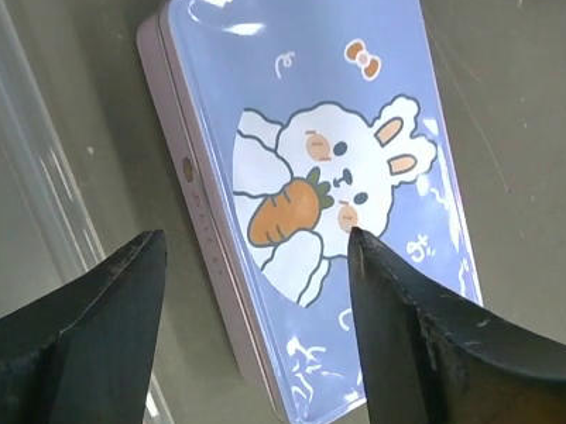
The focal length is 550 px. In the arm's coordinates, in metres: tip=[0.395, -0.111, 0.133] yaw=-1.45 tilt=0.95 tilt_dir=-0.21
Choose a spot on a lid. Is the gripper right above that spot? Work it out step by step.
Lid: pixel (305, 59)
Going straight down, the gripper lands at: (158, 217)
Offset right in the picture ≈ 0.049 m
Offset up in the picture ≈ 0.066 m
Picture right, in the arm's axes = (cos(yaw), sin(yaw)) = (cos(-1.45), sin(-1.45)) = (0.121, -0.993)
Picture up, in the arm's axes = (-sin(yaw), cos(yaw)) = (0.993, 0.121)
Move = offset right × picture right + offset up × picture up = 0.049 × (0.121, -0.993) + 0.066 × (0.993, 0.121) = (0.071, -0.041) m
Target = tip + move = (0.395, -0.111) + (0.071, -0.041) = (0.466, -0.152) m
Length of the move = √(0.071² + (-0.041)²) = 0.082 m
Lined up (within 0.02 m)? 0.082 ≥ 0.02, so no
